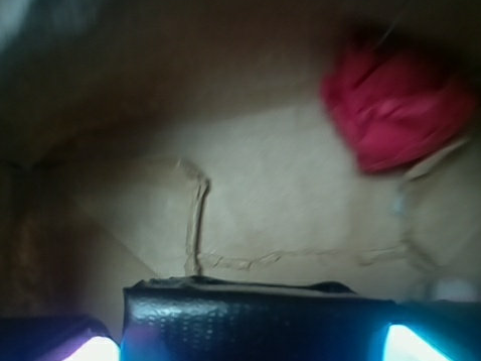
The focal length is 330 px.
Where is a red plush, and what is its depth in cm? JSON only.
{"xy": [394, 108], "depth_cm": 12.0}
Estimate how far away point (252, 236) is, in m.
0.171
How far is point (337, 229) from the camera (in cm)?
16.3
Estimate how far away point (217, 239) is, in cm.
17.5
